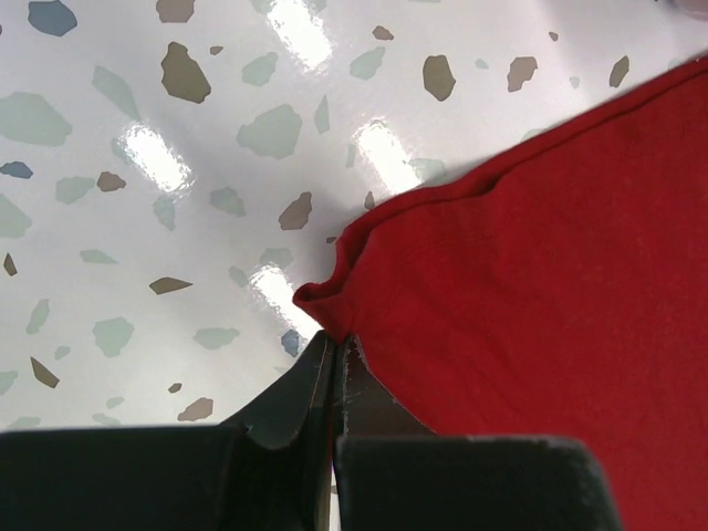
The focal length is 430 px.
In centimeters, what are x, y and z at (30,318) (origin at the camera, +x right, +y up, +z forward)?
(-15.1, -2.2, 19.5)

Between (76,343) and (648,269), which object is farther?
(648,269)

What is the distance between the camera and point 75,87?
0.167m

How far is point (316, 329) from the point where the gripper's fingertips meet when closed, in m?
0.076

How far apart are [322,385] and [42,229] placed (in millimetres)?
161

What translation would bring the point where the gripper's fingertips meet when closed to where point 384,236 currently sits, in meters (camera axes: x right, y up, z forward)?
(0.019, 0.040, 0.052)

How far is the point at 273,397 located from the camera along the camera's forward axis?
0.292 ft

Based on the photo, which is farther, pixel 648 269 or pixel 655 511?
pixel 655 511

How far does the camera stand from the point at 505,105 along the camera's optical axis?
0.198 meters

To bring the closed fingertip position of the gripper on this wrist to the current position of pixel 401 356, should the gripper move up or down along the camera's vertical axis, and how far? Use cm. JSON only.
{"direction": "down", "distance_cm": 2.2}

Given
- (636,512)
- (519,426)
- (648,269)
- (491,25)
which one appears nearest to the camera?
(491,25)

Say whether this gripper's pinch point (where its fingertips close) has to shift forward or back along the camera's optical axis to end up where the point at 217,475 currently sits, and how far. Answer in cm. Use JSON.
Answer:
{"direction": "back", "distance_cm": 11.6}

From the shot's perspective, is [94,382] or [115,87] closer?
[115,87]

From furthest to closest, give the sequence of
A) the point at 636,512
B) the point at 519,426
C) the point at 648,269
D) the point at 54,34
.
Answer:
the point at 636,512 > the point at 519,426 > the point at 648,269 > the point at 54,34

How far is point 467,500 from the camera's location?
0.099 ft

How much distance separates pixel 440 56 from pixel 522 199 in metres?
0.078

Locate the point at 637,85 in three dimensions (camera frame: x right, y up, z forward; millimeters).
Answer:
(133, 88, 205)

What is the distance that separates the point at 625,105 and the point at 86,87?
239 millimetres

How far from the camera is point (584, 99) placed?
20.3 cm

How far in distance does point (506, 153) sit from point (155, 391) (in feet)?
0.692

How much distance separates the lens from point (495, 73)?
0.630 feet

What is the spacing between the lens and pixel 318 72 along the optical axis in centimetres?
18.0

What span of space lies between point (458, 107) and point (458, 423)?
0.569 feet

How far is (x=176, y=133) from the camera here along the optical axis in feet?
0.586

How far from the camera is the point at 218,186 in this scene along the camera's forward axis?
18.9cm

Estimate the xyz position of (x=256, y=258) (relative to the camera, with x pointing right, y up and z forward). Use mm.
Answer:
(-50, 5, 203)

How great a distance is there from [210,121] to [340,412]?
0.144m
